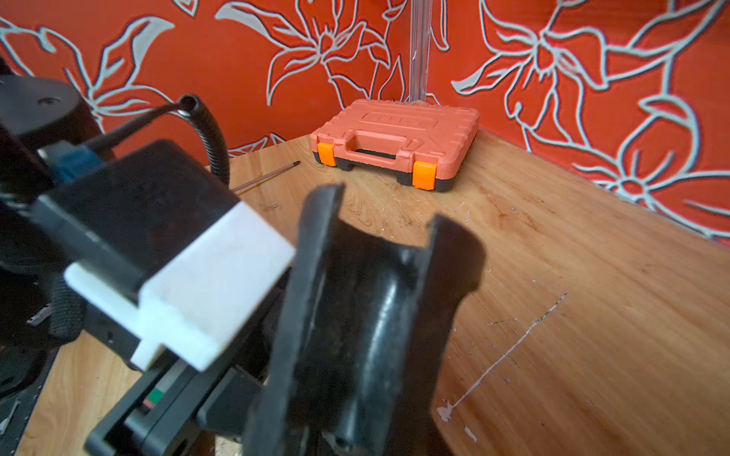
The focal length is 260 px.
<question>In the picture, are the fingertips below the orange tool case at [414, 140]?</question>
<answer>yes</answer>
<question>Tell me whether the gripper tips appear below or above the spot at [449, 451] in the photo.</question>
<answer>above</answer>
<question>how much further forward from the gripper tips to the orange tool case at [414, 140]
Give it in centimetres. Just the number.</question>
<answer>36.8</answer>
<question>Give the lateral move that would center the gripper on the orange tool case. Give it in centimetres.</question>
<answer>right by 9.0</answer>
